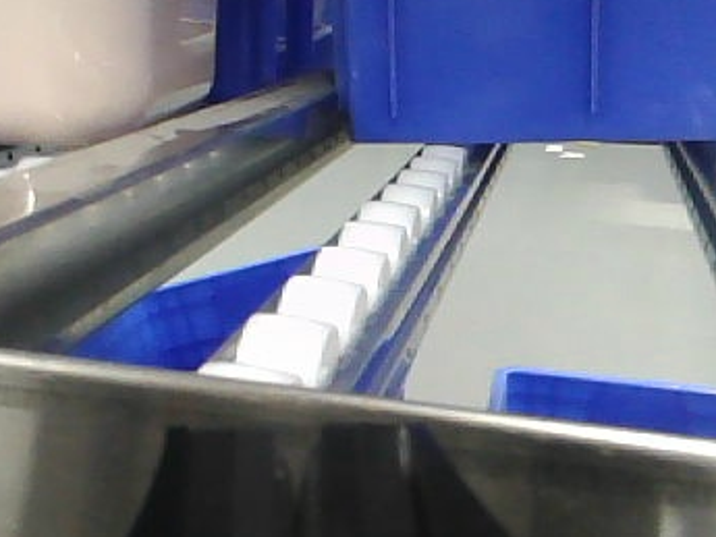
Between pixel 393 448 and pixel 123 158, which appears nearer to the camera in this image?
pixel 393 448

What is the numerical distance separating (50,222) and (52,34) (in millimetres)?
174

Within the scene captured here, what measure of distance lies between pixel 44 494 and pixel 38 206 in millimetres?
166

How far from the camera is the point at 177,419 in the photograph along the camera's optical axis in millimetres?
156

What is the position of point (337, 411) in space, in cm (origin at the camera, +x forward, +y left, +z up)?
(14.9, 0.3, -2.1)

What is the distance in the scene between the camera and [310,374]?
244mm

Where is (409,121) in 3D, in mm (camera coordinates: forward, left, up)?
(550, -28, 79)

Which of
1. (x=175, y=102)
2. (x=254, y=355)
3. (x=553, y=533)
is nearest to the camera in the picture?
(x=553, y=533)

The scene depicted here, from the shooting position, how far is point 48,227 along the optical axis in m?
0.305

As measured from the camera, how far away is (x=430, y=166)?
19.10 inches

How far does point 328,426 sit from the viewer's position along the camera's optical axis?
13.2 centimetres

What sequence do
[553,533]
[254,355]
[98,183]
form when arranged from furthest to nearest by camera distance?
[98,183] > [254,355] > [553,533]

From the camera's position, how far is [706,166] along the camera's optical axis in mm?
529

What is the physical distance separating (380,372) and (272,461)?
0.189 metres

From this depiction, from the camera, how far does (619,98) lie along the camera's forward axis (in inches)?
20.54

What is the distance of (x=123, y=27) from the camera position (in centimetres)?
45.7

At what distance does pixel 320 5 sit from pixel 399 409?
61.1 centimetres

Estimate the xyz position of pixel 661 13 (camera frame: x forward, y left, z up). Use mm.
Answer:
(502, -145, 123)

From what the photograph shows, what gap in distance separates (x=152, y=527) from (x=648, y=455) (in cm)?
7.9

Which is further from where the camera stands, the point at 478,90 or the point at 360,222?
the point at 478,90

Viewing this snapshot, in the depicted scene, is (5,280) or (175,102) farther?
(175,102)

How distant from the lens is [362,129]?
1.831ft

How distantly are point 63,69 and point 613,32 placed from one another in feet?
0.869
